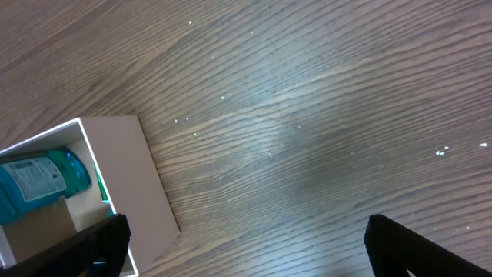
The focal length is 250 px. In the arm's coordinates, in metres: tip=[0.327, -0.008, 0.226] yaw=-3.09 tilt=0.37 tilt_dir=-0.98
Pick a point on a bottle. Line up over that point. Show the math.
Bottle: pixel (41, 177)
Going straight down, the gripper lands at: (280, 144)
Offset right in the picture ≈ -0.309 m
Offset up in the picture ≈ -0.047 m
Picture right, in the arm's axes = (cos(yaw), sin(yaw)) = (cos(-3.09), sin(-3.09)) = (-0.999, -0.052)
Picture up, in the arm's axes = (-sin(yaw), cos(yaw)) = (0.052, -0.999)
Move = offset right · picture right + offset up · picture up = -0.309 · (-0.999, -0.052) + (-0.047) · (0.052, -0.999) = (0.306, 0.063) m
Target = tip + move = (0.327, -0.008) + (0.306, 0.063) = (0.633, 0.055) m
Length of the move = √(0.306² + 0.063²) = 0.312 m
Lined up before moving (within 0.02 m)? 0.312 ≥ 0.02, so no
